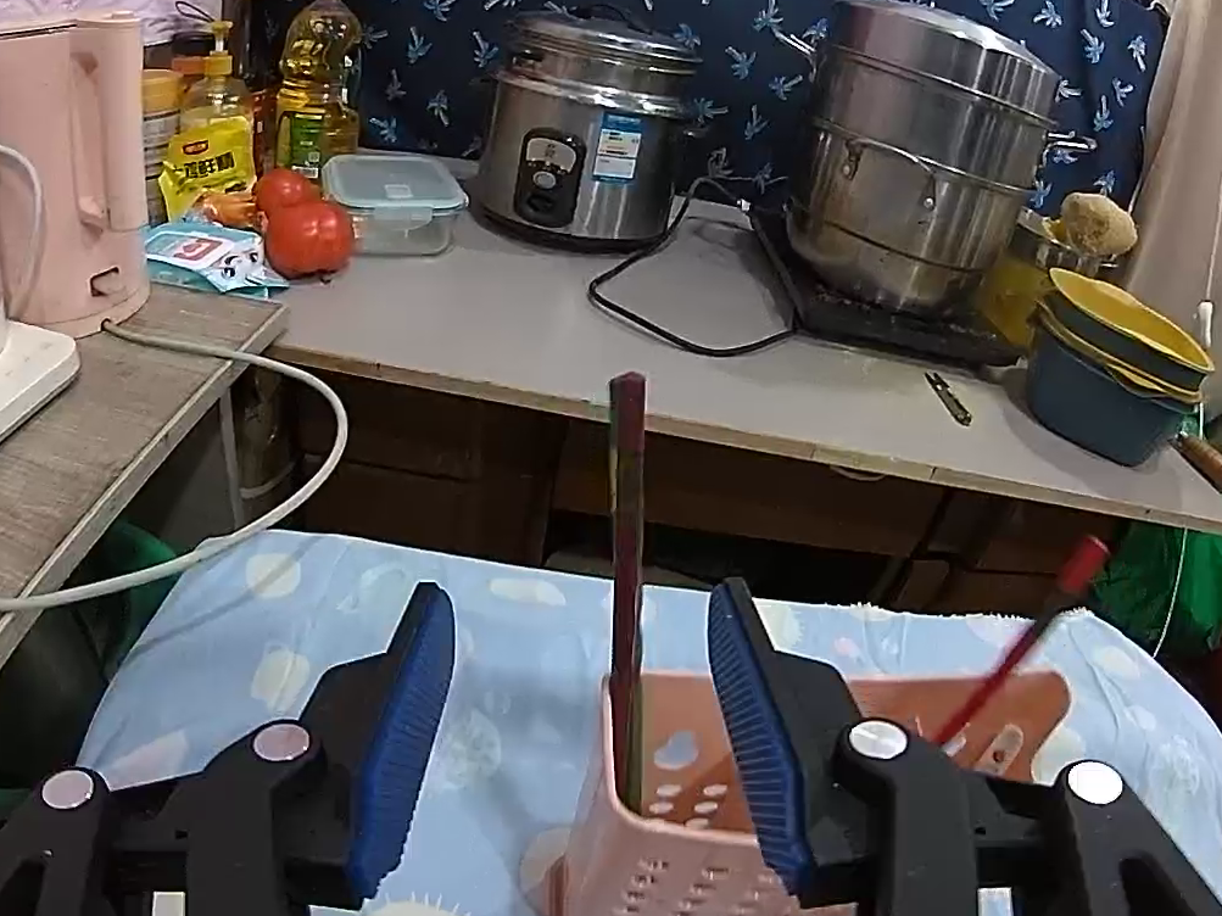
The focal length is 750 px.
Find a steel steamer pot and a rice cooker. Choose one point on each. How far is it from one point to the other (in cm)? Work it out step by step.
Steel steamer pot: pixel (931, 109), depth: about 64.9 cm
Rice cooker: pixel (586, 119), depth: about 77.1 cm
Gap in the image plane: about 34.4 cm
Depth gap = 77.1 - 64.9 = 12.2 cm
Total distance = sqrt(gap in the image plane^2 + depth gap^2) = sqrt(34.4^2 + 12.2^2) = 36.5 cm
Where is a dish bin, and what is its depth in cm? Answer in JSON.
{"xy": [660, 894], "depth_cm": 20.5}
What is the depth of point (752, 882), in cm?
19.5
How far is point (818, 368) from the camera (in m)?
0.719
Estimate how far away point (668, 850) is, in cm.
18.5
